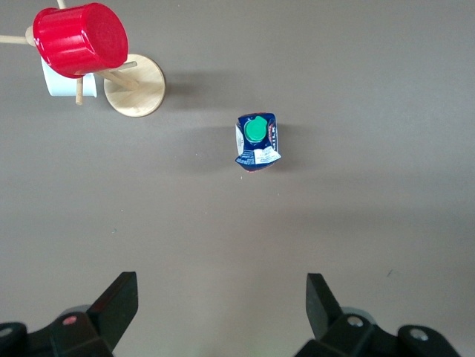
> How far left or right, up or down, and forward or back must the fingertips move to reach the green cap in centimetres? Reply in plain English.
Shift 3.3 cm to the right, 11.8 cm up and 25.6 cm forward.
